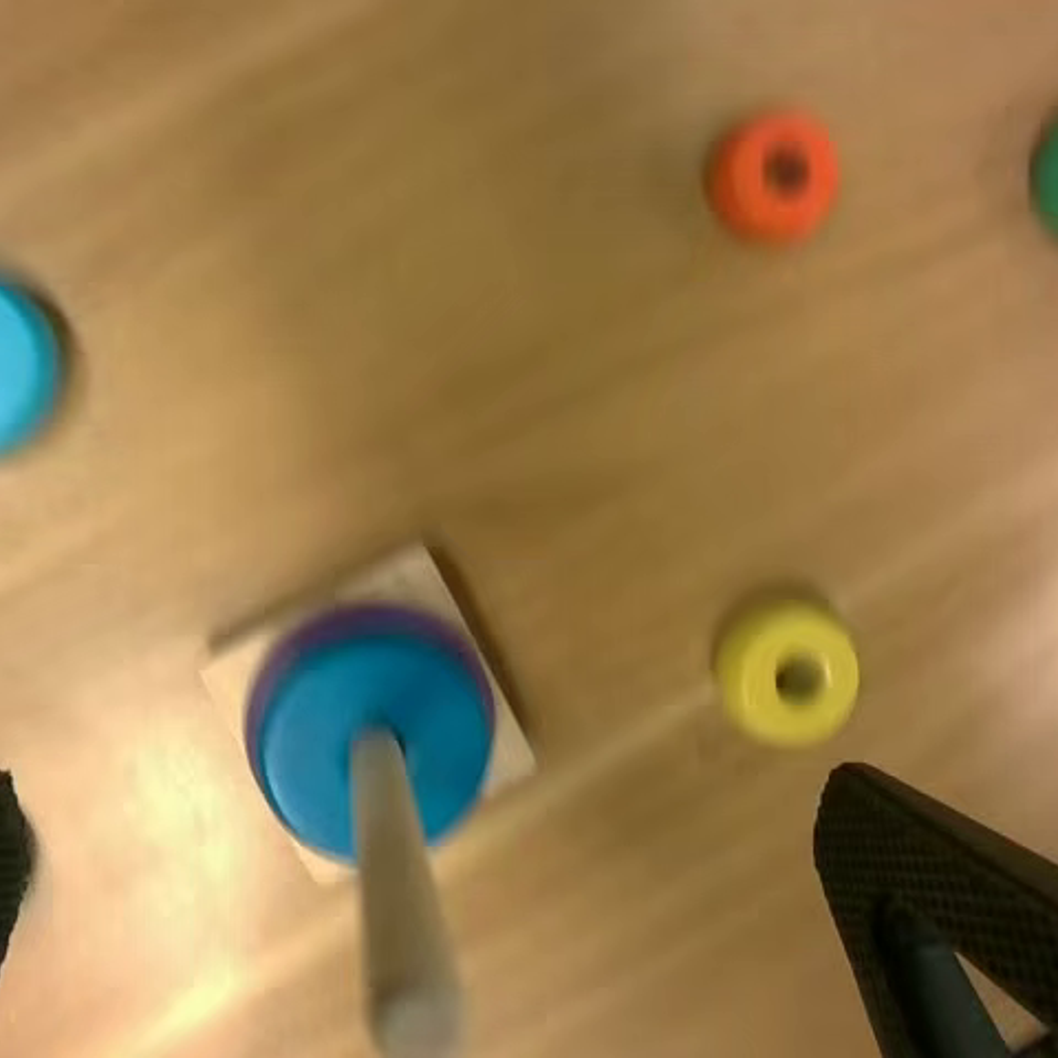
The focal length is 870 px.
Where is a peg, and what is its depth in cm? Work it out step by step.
Position in the image: (393, 884)
Opposite edges: (360, 898), (437, 890)
Apparent span = √((437 - 360)² + (898 - 890)²) = 77 px
Actual span ≈ 1.3 cm
Distance from the camera = focal length × actual span / apparent span = 870 × 1.3 / 77 = 14.7 cm
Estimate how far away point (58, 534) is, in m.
0.287
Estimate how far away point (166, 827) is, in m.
0.295
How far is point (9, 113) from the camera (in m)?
0.280
